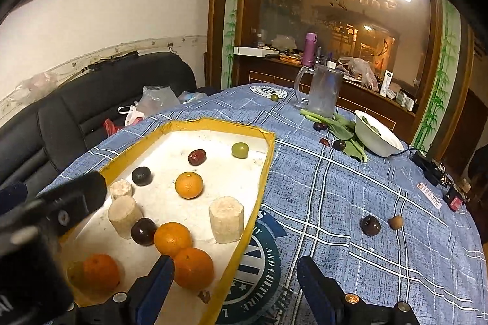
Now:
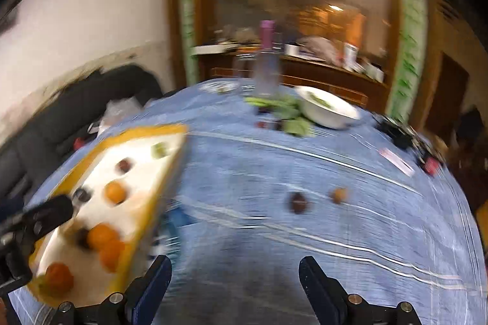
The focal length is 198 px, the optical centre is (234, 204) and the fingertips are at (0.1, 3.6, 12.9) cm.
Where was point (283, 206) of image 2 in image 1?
[358, 227]
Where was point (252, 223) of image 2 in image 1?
[339, 240]
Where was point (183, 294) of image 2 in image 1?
[290, 310]
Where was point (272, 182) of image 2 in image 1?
[346, 202]
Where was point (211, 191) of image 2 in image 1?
[295, 203]
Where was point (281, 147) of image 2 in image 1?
[348, 168]
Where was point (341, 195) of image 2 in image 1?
[397, 223]
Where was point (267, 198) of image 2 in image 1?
[346, 218]
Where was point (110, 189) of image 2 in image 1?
[187, 180]
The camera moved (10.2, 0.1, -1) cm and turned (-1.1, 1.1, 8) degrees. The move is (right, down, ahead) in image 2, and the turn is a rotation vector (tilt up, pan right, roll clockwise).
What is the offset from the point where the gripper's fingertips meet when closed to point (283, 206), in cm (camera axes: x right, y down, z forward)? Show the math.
In image 1: (358, 227)
Lens distortion: too large to triangulate
Depth by eye: about 23.3 cm
Right of the camera = (x - centre x) * depth / focal length = (283 - 234) * 23.3 / 198 = 5.8 cm
Down from the camera = (y - centre y) * depth / focal length = (206 - 204) * 23.3 / 198 = 0.2 cm
Offset = (right, down, depth) - fingertips = (5.8, 0.2, 23.3) - (0.1, 3.6, 12.9) = (5.7, -3.4, 10.4) cm
Between the fingers? no
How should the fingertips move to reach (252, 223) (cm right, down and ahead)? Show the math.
In image 1: (339, 240)
Lens distortion: too large to triangulate
Depth by eye: about 21.7 cm
Right of the camera = (x - centre x) * depth / focal length = (252 - 234) * 21.7 / 198 = 2.0 cm
Down from the camera = (y - centre y) * depth / focal length = (223 - 204) * 21.7 / 198 = 2.1 cm
Offset = (right, down, depth) - fingertips = (2.0, 2.1, 21.7) - (0.1, 3.6, 12.9) = (1.9, -1.5, 8.8) cm
Between the fingers? no
